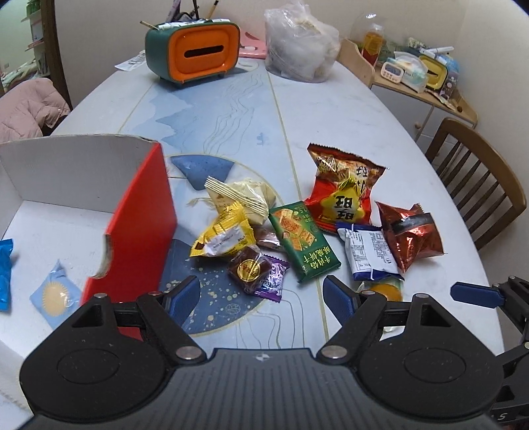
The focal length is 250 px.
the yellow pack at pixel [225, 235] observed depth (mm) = 217
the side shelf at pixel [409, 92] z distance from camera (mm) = 640
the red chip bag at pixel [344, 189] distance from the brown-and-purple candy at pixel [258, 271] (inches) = 4.9
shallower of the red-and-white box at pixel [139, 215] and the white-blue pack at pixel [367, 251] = red-and-white box
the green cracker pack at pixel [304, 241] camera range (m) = 0.237
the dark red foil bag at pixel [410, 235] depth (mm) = 232
